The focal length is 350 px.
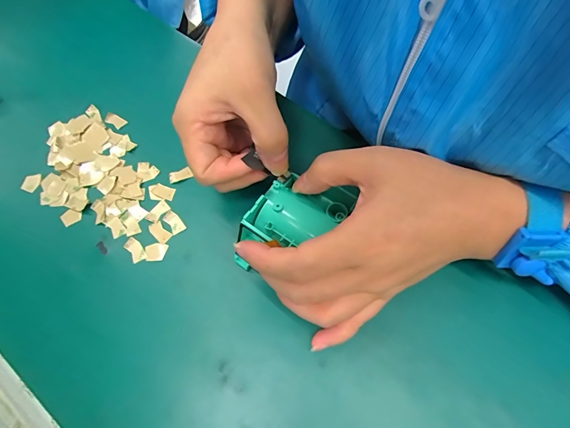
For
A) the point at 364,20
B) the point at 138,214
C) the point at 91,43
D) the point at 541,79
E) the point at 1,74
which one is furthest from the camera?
the point at 91,43

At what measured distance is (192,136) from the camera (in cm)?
22.8

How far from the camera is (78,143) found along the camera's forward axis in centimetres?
31.1

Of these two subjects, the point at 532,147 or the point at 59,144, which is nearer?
the point at 532,147

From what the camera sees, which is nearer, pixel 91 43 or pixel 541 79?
pixel 541 79

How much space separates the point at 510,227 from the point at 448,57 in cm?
10.4

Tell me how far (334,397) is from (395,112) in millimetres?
184

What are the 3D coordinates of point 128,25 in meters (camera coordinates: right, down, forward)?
(-0.242, -0.291, 0.540)

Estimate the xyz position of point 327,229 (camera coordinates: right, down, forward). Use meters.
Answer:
(0.028, 0.010, 0.235)

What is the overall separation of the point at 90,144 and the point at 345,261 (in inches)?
10.06

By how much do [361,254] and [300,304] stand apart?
0.047 meters

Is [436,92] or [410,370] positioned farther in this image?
[410,370]

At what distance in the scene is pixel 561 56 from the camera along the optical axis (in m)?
0.169

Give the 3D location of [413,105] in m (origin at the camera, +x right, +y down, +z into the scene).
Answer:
(0.071, -0.060, 0.197)

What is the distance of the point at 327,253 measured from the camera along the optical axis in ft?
0.616

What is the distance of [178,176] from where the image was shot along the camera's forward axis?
29.5 cm

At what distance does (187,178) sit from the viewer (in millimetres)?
295

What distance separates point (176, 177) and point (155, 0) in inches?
16.89

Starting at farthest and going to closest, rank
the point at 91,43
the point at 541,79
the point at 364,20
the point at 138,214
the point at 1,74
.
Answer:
the point at 91,43 → the point at 1,74 → the point at 138,214 → the point at 364,20 → the point at 541,79

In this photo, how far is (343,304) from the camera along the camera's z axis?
0.209m

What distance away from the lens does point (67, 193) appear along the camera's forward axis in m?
0.291

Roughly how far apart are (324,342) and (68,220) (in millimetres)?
223

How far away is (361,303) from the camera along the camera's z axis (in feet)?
0.695
